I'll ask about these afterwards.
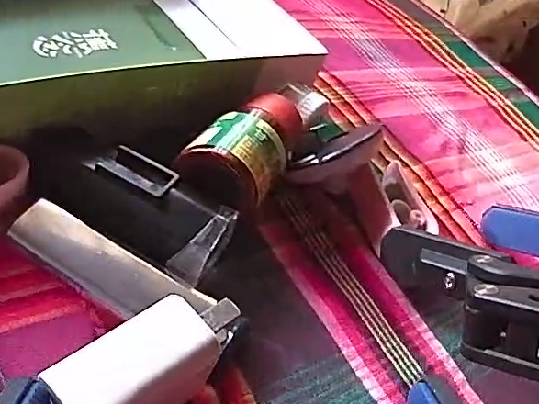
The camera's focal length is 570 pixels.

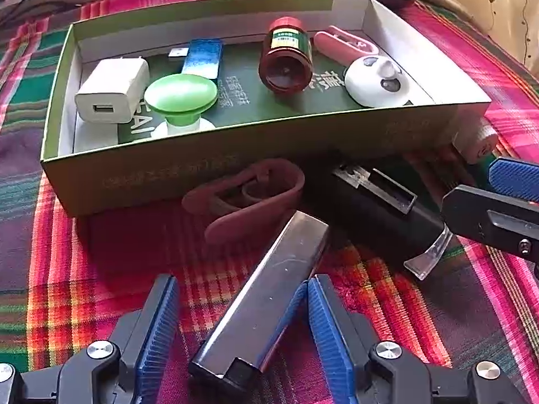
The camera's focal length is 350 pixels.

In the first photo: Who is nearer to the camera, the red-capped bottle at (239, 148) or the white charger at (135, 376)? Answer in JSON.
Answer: {"value": "white charger"}
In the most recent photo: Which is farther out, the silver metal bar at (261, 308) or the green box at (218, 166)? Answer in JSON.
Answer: {"value": "green box"}
